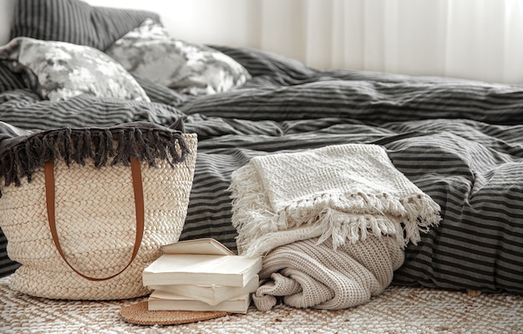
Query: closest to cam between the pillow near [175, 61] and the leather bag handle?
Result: leather bag handle
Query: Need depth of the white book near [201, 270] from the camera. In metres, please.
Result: 1.65
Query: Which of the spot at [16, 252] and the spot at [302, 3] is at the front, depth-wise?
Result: spot at [16, 252]
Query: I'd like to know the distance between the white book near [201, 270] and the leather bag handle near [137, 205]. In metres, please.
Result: 0.17
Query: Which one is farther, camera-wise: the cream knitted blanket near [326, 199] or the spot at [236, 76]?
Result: spot at [236, 76]
